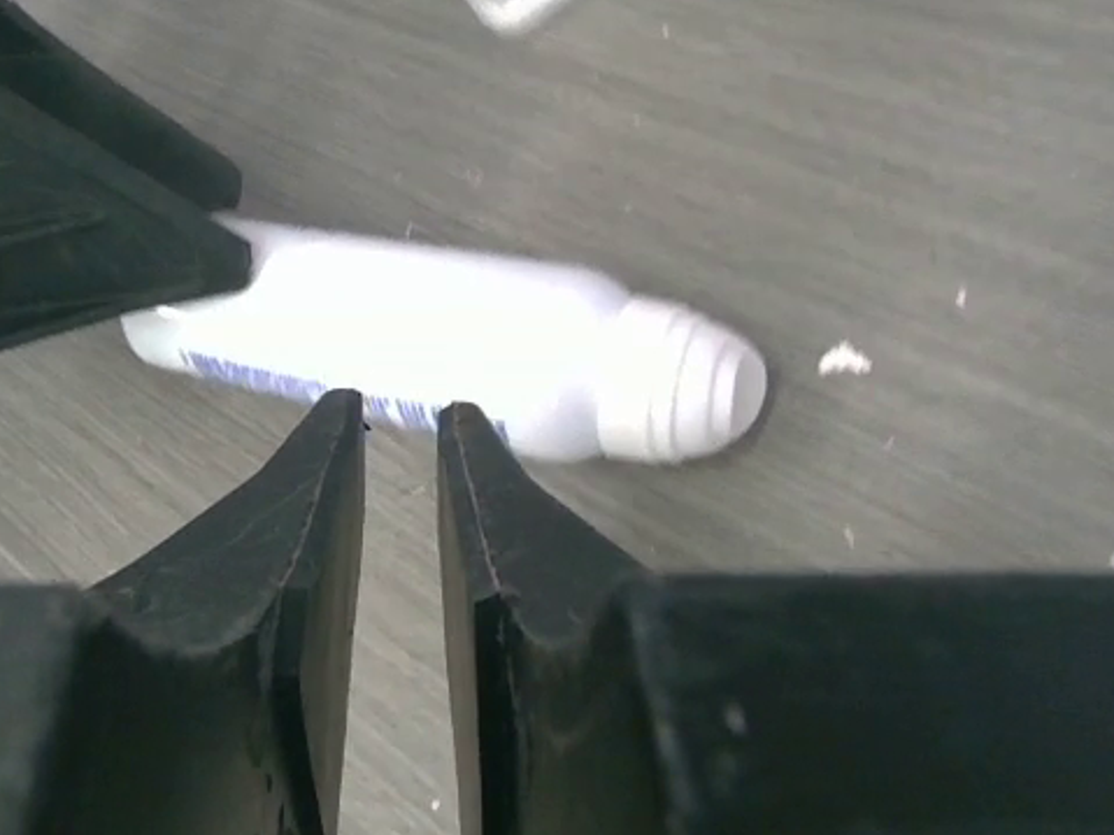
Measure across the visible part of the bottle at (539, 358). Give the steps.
Actual span: about 11.8 cm
Edges: (247, 287), (757, 412)
Span in pixels = sqrt((757 - 247)^2 + (412 - 287)^2) = 525 px
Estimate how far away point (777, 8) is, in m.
0.248
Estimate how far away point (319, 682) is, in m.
0.090
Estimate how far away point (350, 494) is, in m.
0.121
